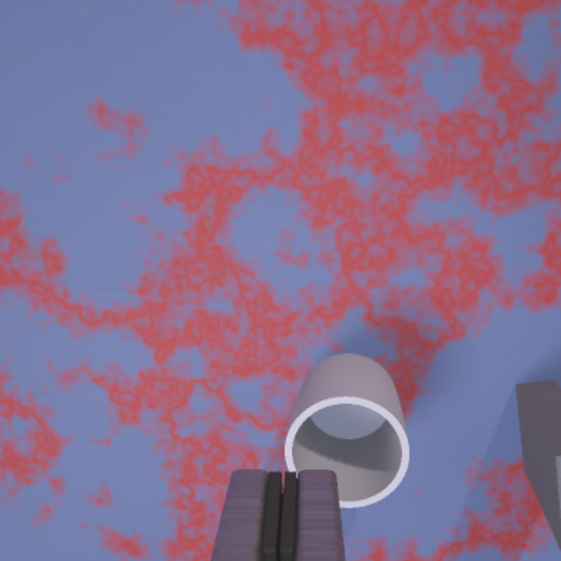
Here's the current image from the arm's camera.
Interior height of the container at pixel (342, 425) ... 5.2 cm
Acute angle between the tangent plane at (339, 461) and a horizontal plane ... 87 degrees
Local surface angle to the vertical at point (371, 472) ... 1 degree
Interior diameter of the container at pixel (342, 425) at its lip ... 4.5 cm
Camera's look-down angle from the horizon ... 74 degrees
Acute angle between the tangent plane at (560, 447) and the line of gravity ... 0 degrees
